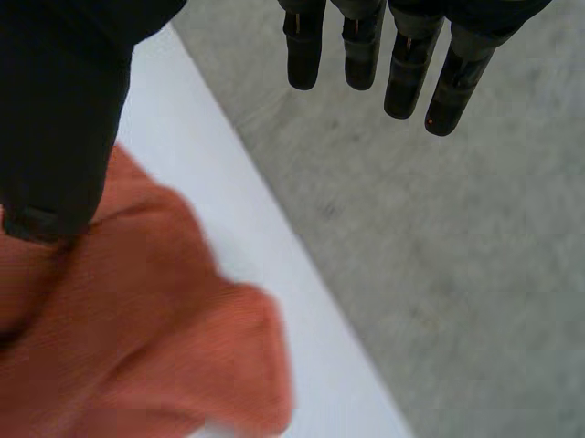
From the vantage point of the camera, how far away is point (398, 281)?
0.55 m

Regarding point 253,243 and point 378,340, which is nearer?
point 253,243

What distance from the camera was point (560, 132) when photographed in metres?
0.46

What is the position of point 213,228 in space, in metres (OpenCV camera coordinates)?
(-0.085, 0.014, 0.405)

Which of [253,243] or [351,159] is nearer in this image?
[253,243]

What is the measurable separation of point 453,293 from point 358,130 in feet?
0.92

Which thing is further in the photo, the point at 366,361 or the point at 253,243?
the point at 366,361

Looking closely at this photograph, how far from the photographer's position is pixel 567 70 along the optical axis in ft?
1.48

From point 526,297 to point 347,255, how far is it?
9.96 inches

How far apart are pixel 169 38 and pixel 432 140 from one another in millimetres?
468

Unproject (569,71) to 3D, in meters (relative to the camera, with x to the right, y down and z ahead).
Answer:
(0.354, -0.183, 0.452)

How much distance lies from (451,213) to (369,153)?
0.481ft

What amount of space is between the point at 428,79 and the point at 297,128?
0.680ft

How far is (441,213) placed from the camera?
52.0 centimetres

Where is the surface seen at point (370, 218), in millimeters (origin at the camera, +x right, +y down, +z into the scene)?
(126, 4, 559)

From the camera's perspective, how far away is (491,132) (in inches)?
19.24

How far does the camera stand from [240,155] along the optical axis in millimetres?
595

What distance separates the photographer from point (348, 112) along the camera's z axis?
1.829 ft

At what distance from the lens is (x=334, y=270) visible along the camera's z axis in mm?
588

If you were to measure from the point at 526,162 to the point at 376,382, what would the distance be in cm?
38.4

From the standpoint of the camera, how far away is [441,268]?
52.7 cm
